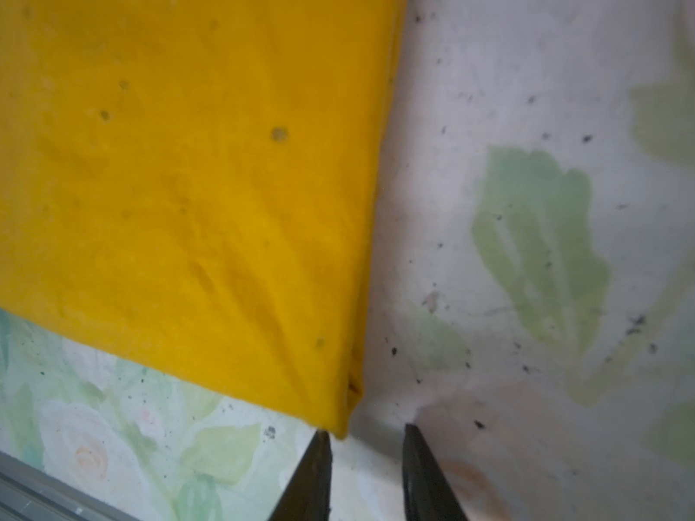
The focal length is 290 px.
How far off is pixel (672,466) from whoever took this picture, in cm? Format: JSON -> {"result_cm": 6.7}
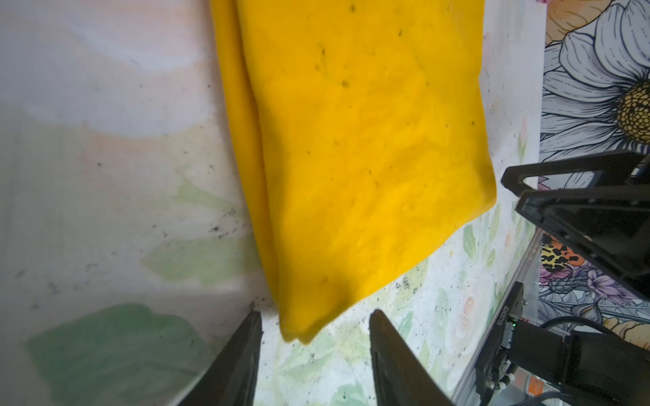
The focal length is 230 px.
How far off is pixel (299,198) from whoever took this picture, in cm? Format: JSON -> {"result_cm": 8.5}
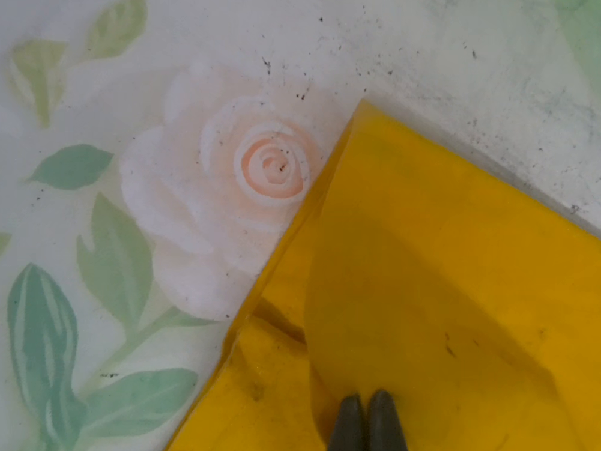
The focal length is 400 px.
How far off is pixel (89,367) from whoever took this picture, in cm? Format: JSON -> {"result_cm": 17.4}
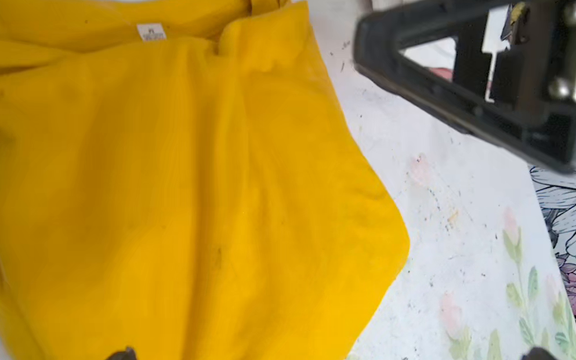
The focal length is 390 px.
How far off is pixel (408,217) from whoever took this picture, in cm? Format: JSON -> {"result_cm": 34.4}
